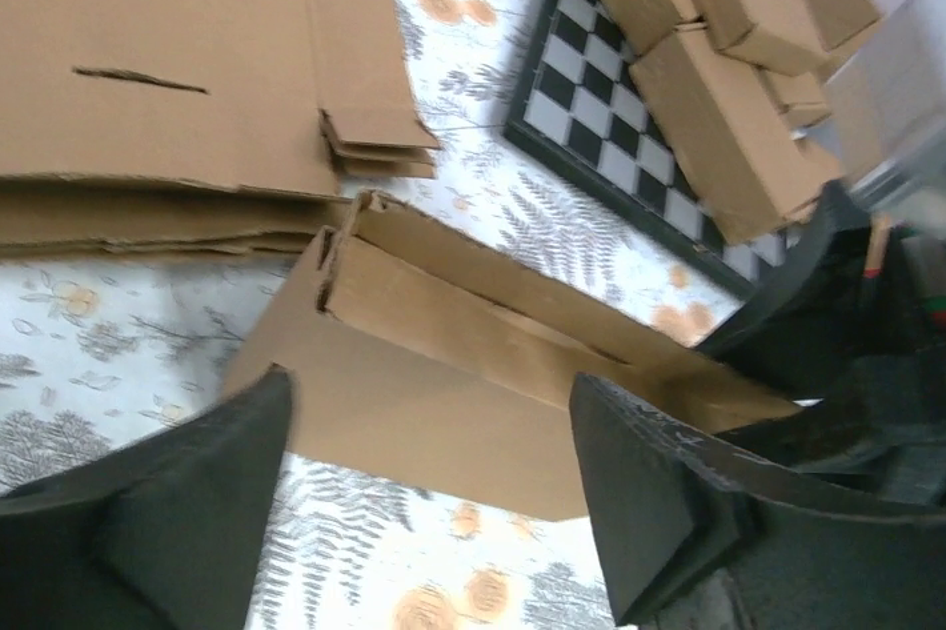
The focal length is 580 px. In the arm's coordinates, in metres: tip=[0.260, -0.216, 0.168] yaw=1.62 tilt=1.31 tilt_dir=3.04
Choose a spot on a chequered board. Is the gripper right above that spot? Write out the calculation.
Chequered board: at (580, 124)
Spot straight below the gripper: (276, 465)
Error right in the image ≈ 0.197 m
Error up in the image ≈ 0.269 m
Image right, in the arm's axes = (cos(yaw), sin(yaw)) = (cos(1.62), sin(1.62)) = (-0.049, 0.999)
Image up, in the arm's axes = (-sin(yaw), cos(yaw)) = (-0.999, -0.049)
Move = error right × image right + error up × image up = 0.197 × (-0.049, 0.999) + 0.269 × (-0.999, -0.049) = (-0.278, 0.184) m
Goal = tip + move = (0.260, -0.216) + (-0.278, 0.184) = (-0.018, -0.032) m
Distance to move = √((-0.278)² + 0.184²) = 0.333 m
Lined up (within 0.02 m)? 0.333 ≥ 0.02, so no
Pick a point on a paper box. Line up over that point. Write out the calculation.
Paper box: at (749, 173)
Spot straight below the gripper: (276, 465)
Error right in the image ≈ 0.331 m
Error up in the image ≈ 0.242 m
Image right, in the arm's axes = (cos(yaw), sin(yaw)) = (cos(1.62), sin(1.62)) = (-0.049, 0.999)
Image up, in the arm's axes = (-sin(yaw), cos(yaw)) = (-0.999, -0.049)
Move = error right × image right + error up × image up = 0.331 × (-0.049, 0.999) + 0.242 × (-0.999, -0.049) = (-0.258, 0.319) m
Goal = tip + move = (0.260, -0.216) + (-0.258, 0.319) = (0.002, 0.103) m
Distance to move = √((-0.258)² + 0.319²) = 0.410 m
Lined up to begin with (within 0.02 m)? 0.410 ≥ 0.02, so no
